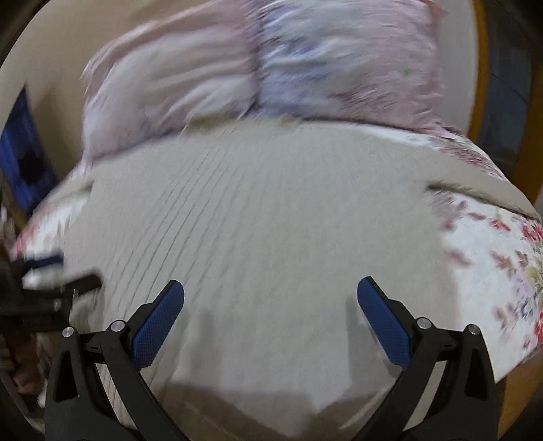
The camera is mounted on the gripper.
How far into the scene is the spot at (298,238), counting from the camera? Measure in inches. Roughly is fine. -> That's 6 in.
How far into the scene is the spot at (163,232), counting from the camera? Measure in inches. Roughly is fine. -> That's 6 in.
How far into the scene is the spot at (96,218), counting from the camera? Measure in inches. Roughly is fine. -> That's 8 in.
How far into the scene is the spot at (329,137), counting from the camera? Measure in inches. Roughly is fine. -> That's 10 in.
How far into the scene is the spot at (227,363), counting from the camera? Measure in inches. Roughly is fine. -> That's 4 in.
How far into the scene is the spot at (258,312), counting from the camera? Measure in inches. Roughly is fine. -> That's 4 in.
